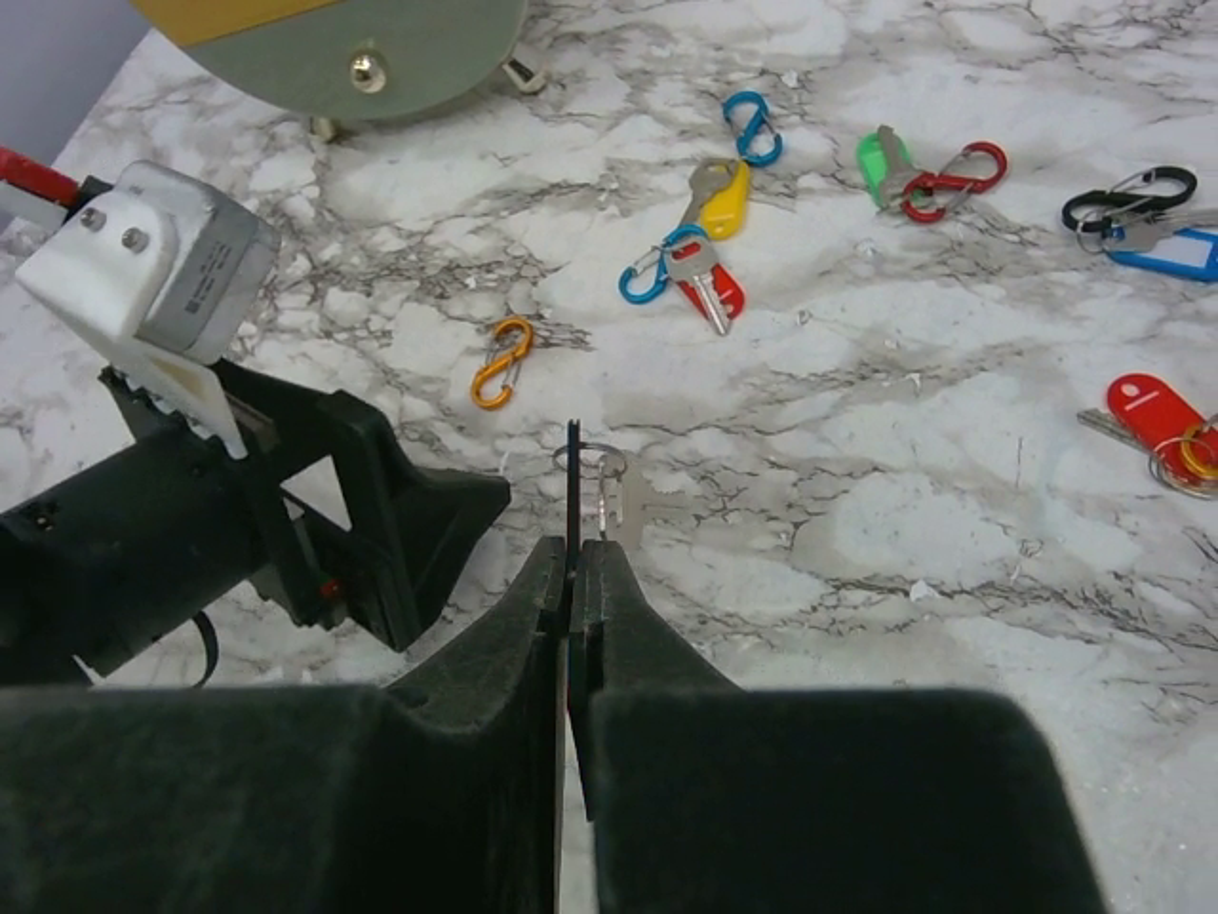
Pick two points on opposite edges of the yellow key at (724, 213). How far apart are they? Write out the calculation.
Physical span ≈ 3.4 cm
Edge pixels: (708, 235), (748, 182)
Span in pixels = √((748 - 708)² + (235 - 182)²) = 66 px
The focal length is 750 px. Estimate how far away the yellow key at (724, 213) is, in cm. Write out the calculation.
Distance from the camera = focal length · physical span / span in pixels = 750 · 3.4 / 66 = 38.6 cm
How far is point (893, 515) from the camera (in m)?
0.299
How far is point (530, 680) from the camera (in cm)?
8.0
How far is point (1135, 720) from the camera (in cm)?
24.8
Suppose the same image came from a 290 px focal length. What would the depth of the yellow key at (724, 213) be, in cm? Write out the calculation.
Distance from the camera = focal length · physical span / span in pixels = 290 · 3.4 / 66 = 14.9 cm
